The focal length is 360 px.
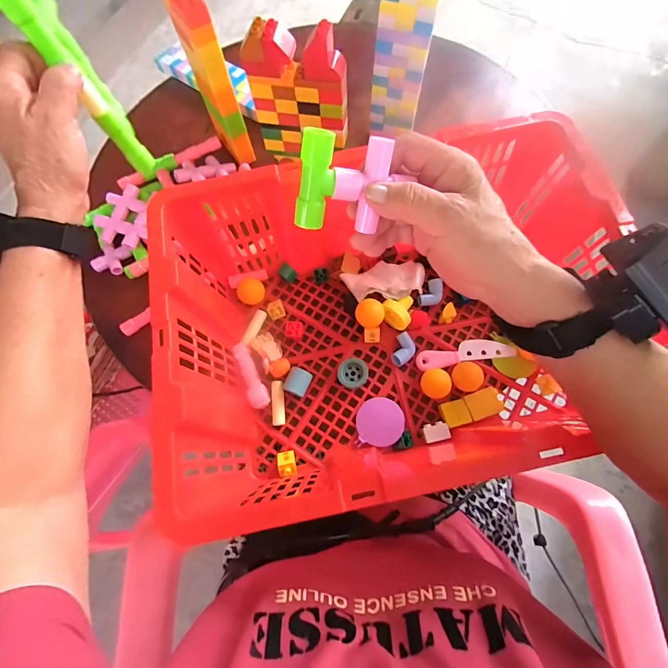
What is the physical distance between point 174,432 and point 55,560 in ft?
0.35

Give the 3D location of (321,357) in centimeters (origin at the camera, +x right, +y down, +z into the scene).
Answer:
(-1.7, 3.2, 47.7)

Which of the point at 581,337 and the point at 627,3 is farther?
the point at 627,3

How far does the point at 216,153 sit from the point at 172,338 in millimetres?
403

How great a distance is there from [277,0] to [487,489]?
1.92 meters

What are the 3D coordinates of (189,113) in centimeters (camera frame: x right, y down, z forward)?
(-26.9, -41.1, 66.5)

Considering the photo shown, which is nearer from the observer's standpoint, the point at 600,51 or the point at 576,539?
the point at 576,539

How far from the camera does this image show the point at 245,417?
45.5 cm

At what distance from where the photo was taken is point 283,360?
46.1 cm

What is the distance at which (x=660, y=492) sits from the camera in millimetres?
243

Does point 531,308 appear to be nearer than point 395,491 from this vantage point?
Yes

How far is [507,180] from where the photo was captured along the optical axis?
1.466 feet

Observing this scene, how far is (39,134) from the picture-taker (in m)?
0.24

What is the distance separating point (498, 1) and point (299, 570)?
1965mm

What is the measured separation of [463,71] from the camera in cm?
62.9

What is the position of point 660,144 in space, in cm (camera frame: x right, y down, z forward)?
(99.7, -57.9, 108.9)

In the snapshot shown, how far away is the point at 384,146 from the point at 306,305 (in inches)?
11.75

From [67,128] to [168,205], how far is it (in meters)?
0.13

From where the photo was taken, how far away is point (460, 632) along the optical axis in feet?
0.75

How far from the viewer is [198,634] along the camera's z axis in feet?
0.78

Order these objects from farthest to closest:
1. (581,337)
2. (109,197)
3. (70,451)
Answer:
(109,197)
(70,451)
(581,337)

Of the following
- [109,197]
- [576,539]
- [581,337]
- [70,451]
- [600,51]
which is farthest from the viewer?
[600,51]

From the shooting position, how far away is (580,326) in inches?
8.65
